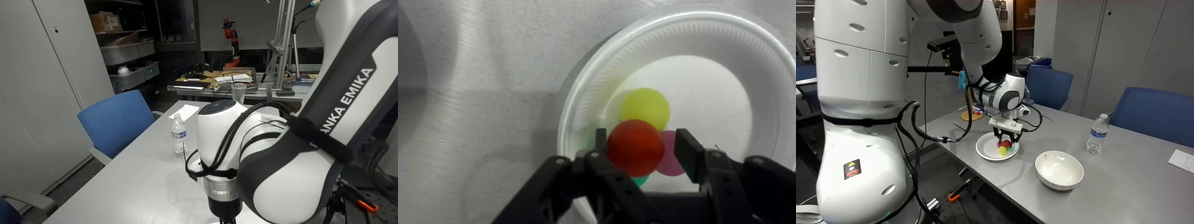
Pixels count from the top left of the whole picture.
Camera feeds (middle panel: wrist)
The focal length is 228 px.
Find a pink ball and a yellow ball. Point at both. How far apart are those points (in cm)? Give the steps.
Pink ball: pixel (671, 158), depth ≈ 17.8 cm
Yellow ball: pixel (647, 105), depth ≈ 18.7 cm
Gap across the image ≈ 4.5 cm
Depth gap = 18.7 − 17.8 = 0.9 cm
Straight-line distance = √(gap across the image² + depth gap²) = √(4.5² + 0.9²) = 4.6 cm
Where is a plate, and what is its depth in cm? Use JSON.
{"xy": [708, 93], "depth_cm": 21.2}
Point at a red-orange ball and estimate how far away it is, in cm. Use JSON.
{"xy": [636, 148], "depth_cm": 15.4}
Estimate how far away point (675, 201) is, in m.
0.092
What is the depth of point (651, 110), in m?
0.187
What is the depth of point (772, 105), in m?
0.209
